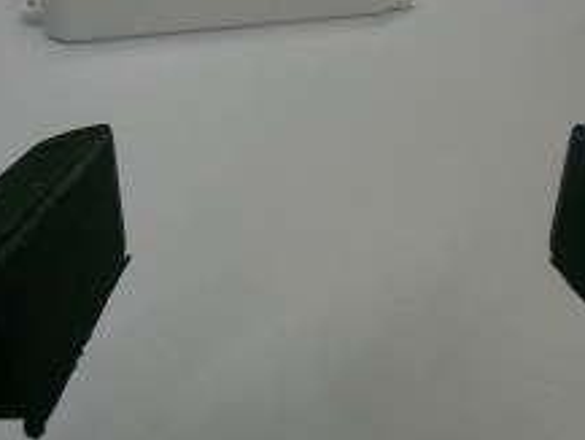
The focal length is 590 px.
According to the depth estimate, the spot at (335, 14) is 34.0 centimetres from the camera.
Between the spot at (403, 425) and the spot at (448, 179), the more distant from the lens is the spot at (448, 179).
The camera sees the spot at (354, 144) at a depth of 26.3 centimetres.
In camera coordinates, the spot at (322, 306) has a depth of 20.2 centimetres.
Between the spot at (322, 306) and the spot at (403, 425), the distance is 4.7 centimetres.
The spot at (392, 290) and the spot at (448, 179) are 6.7 centimetres apart.
